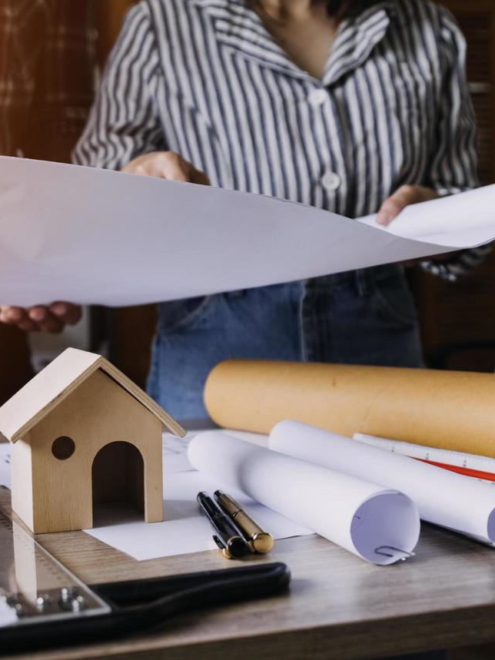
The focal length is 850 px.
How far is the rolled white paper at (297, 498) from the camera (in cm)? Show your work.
Edge pixels: (188, 459), (419, 537)
Actual span across the line of sight ≈ 15.4 cm
Apparent span = √((419 − 188)² + (537 − 459)²) = 244 px
Distance from the camera = focal length × actual span / apparent span = 850 × 15.4 / 244 = 53.6 cm
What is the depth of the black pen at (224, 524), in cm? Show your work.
Edge pixels: (197, 493), (242, 558)
Actual span across the line of sight ≈ 5.1 cm
Apparent span = √((242 − 197)² + (558 − 493)²) = 79 px
Distance from the camera = focal length × actual span / apparent span = 850 × 5.1 / 79 = 54.9 cm
